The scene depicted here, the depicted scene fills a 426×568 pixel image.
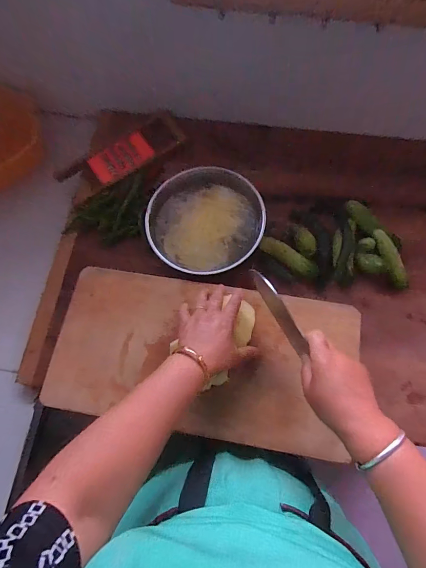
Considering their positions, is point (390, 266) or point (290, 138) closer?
point (390, 266)

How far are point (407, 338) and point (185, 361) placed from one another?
410mm

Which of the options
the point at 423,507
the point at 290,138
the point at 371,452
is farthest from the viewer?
the point at 290,138

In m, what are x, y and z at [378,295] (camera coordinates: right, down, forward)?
(0.296, 0.021, 0.570)

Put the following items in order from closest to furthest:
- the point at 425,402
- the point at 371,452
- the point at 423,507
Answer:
the point at 423,507, the point at 371,452, the point at 425,402

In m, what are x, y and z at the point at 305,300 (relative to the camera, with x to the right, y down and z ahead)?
(0.150, 0.027, 0.521)

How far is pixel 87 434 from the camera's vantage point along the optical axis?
0.32 meters

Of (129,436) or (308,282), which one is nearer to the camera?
(129,436)

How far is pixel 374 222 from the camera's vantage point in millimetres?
591

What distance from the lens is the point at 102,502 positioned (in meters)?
0.28

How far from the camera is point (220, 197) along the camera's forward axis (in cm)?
60.4

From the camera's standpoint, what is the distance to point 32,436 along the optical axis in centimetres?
58.0

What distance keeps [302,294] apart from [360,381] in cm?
24.4

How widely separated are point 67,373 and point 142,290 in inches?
6.89

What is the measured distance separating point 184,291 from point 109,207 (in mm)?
256

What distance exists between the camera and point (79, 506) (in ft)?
0.87

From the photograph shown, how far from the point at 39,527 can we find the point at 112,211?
541 mm

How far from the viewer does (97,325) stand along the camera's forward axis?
0.54 meters

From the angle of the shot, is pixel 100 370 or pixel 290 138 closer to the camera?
pixel 100 370

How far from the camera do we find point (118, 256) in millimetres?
653

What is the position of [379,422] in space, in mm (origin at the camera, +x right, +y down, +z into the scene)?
(170, 142, 317)

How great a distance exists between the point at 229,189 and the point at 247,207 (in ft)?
0.17

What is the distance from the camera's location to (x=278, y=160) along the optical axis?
715 millimetres
